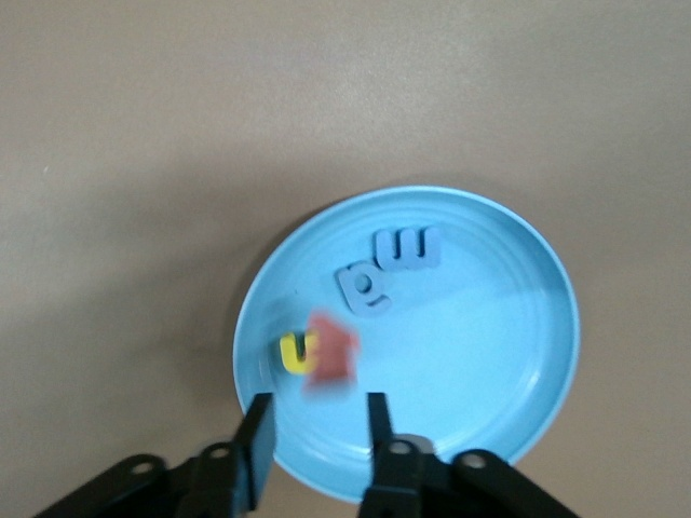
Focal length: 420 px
What's the length of the vector from the spot at pixel x=557, y=189 to the spot at pixel x=261, y=23 (meters)? Just the number.
0.187
Depth-wise, which is further back, the spot at pixel x=173, y=138 or the spot at pixel x=313, y=425?
spot at pixel x=313, y=425
Estimate, in the real 3D scene, the distance from the spot at pixel x=366, y=24 to the spot at pixel x=313, y=425. (in meters) Just the number.
0.228
Say which is more distant from the camera: the spot at pixel x=84, y=492 or the spot at pixel x=366, y=24.
spot at pixel x=366, y=24
Distance of the spot at pixel x=69, y=233 relative to the spot at pixel x=84, y=492 (meters)? Just the number.
0.169
which is deeper the spot at pixel x=557, y=189 or the spot at pixel x=261, y=23
spot at pixel x=557, y=189
Compute the depth of the spot at pixel x=69, y=233 in camera coordinates. (in meters) Just the number.
0.225
